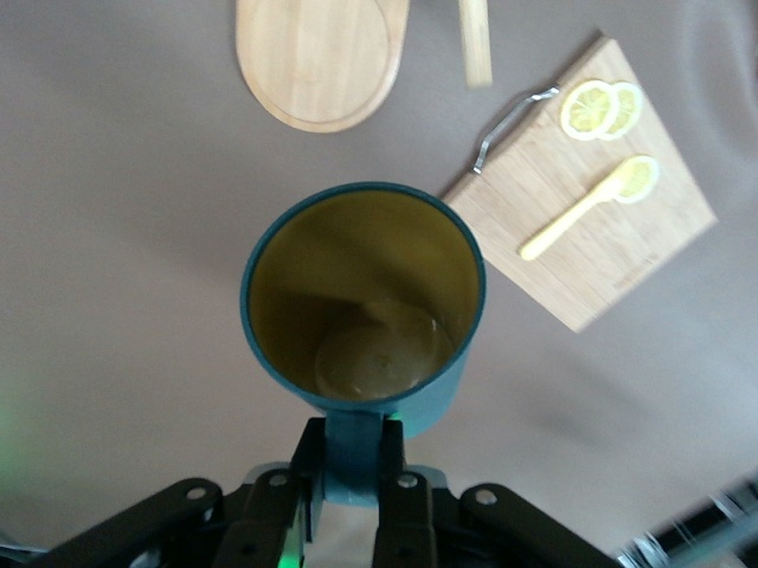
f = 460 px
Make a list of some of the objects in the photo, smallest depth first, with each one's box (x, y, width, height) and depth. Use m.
1. wooden cutting board: [236, 0, 174, 133]; 0.393 m
2. lemon slice: [560, 79, 59, 62]; 0.468 m
3. lemon slice: [597, 82, 47, 59]; 0.470 m
4. wooden cutting board: [444, 38, 271, 293]; 0.503 m
5. small yellow spoon: [518, 155, 142, 105]; 0.535 m
6. lemon slice: [612, 155, 48, 49]; 0.535 m
7. wooden handle: [519, 192, 81, 68]; 0.558 m

